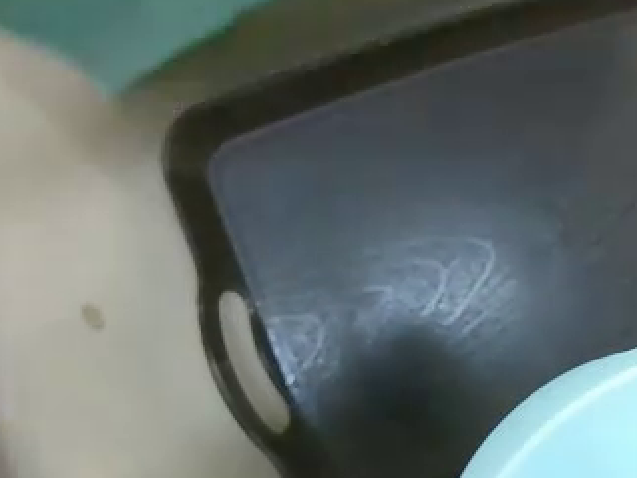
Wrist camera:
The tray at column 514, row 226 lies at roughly 43.0 centimeters from the camera.
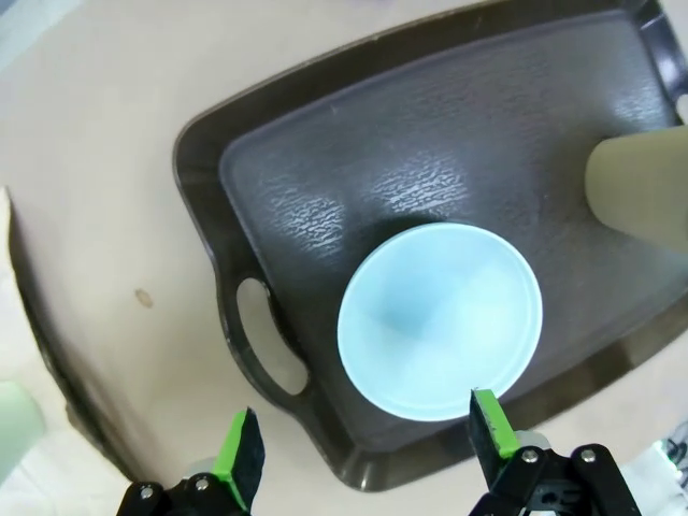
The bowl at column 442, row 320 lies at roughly 21.5 centimeters from the camera.
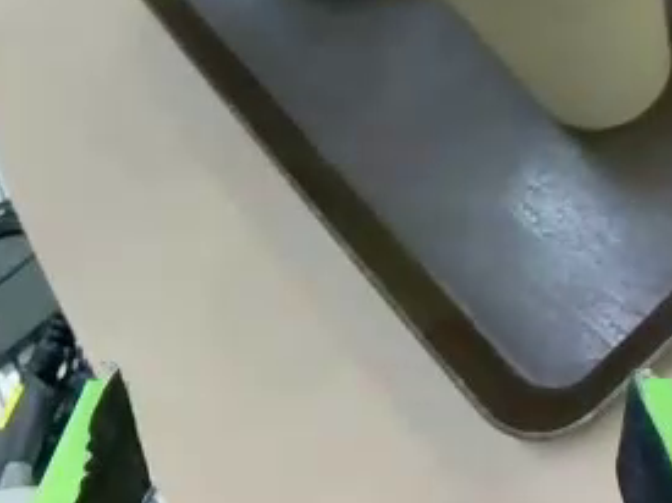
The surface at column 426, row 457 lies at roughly 37.8 centimeters from the camera.
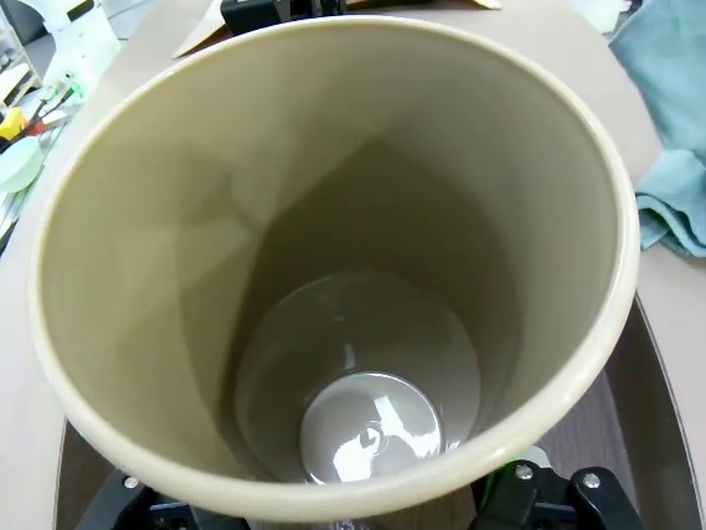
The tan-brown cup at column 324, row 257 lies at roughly 15.2 centimeters from the camera.
